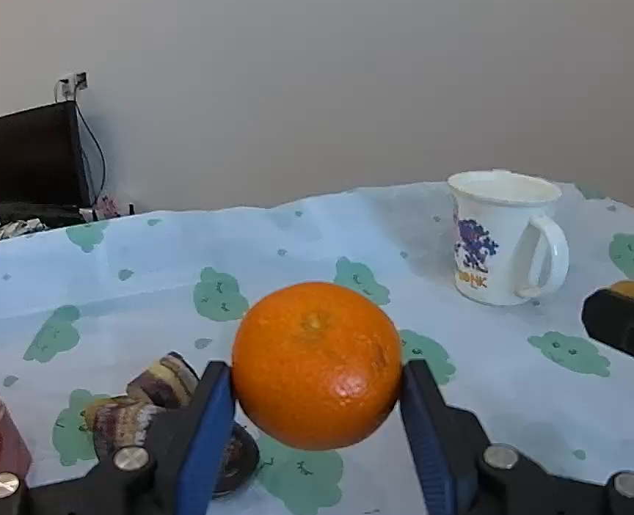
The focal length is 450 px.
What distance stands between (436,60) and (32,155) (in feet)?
5.369

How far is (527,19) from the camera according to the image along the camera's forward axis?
1.016m

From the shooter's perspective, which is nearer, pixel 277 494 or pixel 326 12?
pixel 277 494

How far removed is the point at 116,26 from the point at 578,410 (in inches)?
70.91

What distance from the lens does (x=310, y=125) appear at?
134.5 cm

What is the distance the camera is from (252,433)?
0.231 metres

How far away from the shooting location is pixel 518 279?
337 mm

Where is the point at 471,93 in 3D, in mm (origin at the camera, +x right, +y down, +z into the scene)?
(435, -462, 1153)

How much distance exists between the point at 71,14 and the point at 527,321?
196.6 centimetres

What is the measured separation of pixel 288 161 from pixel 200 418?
136.2 centimetres

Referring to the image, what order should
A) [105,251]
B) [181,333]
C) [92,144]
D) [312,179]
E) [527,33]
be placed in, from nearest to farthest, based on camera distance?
[181,333] → [105,251] → [527,33] → [312,179] → [92,144]

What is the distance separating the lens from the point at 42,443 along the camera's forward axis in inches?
8.36

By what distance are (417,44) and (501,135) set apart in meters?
0.351

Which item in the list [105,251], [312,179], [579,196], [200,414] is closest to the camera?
[200,414]

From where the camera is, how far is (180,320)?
1.127 feet

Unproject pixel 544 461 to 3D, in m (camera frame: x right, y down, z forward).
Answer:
(0.118, 0.105, 0.194)

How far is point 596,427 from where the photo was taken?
0.209 metres

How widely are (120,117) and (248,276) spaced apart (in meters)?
1.475

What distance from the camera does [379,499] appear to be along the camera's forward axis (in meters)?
0.185

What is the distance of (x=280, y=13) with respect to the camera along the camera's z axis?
123.9 cm

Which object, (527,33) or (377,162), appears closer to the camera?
(527,33)

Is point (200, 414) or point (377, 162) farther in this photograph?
point (377, 162)

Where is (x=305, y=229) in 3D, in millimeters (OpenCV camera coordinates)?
(-11, -26, 416)
